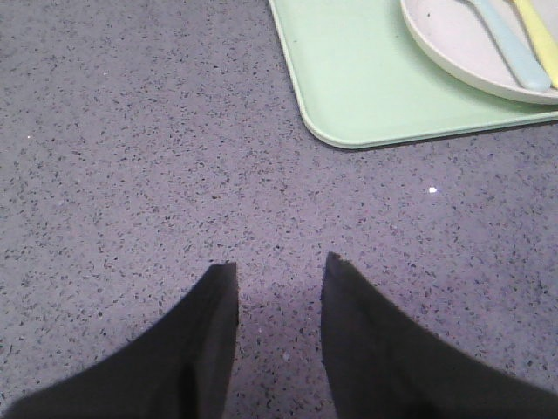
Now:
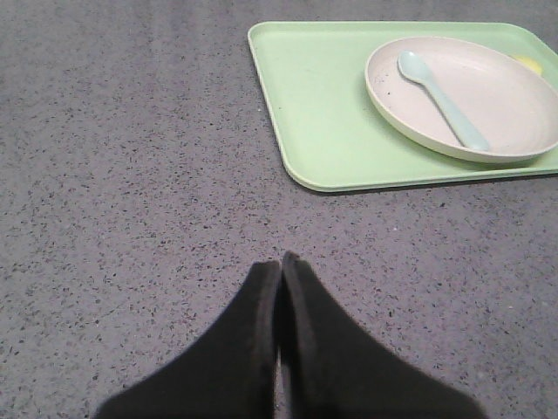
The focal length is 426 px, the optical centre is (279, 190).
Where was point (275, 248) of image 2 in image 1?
[293, 219]
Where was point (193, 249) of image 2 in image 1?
[201, 224]
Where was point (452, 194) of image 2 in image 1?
[502, 142]
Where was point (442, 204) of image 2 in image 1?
[489, 156]
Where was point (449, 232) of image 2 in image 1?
[497, 191]
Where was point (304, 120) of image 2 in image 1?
[325, 55]
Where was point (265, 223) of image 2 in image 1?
[281, 190]
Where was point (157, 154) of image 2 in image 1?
[155, 109]
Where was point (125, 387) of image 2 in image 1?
hidden
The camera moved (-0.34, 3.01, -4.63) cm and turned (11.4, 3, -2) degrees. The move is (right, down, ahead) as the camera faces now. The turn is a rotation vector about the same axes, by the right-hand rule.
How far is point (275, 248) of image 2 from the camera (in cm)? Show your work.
In image 1: (293, 219)
Lens distortion: small
Corrected for the turn = (293, 219) rotated by (-11.4, -3, 2) degrees = (268, 307)
Shift in y = 307 − 248 = 59 px
Pixels from centre = 307 − 190 = 117 px
Depth = (focal length × move down − pixels from centre × move ahead) / shift = (426 × 3.01 − 117 × (-4.63)) / 59 = (1282.26 − (-541.71)) / 59 = 1823.97 / 59 = 30.9 cm
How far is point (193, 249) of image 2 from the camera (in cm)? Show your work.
In image 1: (201, 224)
Lens distortion: small
Corrected for the turn = (201, 224) rotated by (-11.4, -3, 2) degrees = (172, 309)
Shift in y = 309 − 249 = 60 px
Pixels from centre = 309 − 190 = 119 px
Depth = (focal length × move down − pixels from centre × move ahead) / shift = (426 × 3.01 − 119 × (-4.63)) / 60 = (1282.26 − (-550.97)) / 60 = 1833.23 / 60 = 30.6 cm
